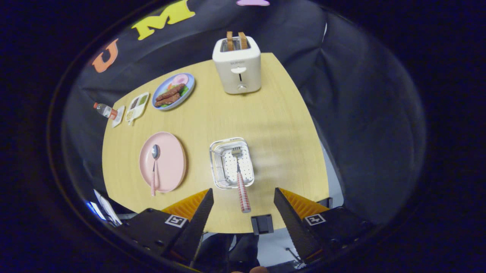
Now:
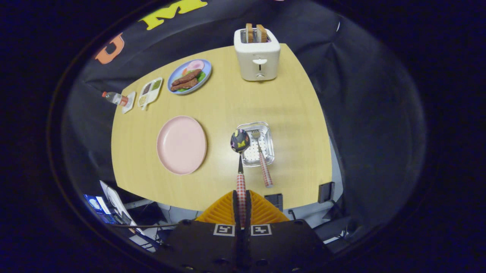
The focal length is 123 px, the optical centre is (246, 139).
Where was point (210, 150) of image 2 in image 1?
[190, 168]
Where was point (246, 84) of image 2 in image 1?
[229, 98]
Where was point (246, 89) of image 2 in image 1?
[228, 103]
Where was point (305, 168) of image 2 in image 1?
[296, 187]
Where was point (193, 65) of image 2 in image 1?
[178, 80]
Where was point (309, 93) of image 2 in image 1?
[297, 104]
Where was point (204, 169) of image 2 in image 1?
[185, 187]
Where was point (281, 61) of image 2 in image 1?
[264, 71]
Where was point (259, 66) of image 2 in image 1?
[240, 76]
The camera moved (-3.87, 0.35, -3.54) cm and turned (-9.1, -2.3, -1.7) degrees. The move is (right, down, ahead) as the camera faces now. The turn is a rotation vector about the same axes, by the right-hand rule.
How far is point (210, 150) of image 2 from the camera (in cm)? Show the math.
Same point in image 1: (190, 168)
Lens distortion: too large to triangulate
Depth by eye ≈ 36.9 cm
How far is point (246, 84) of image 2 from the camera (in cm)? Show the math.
Same point in image 1: (229, 98)
Lens distortion: too large to triangulate
Depth by eye ≈ 39.4 cm
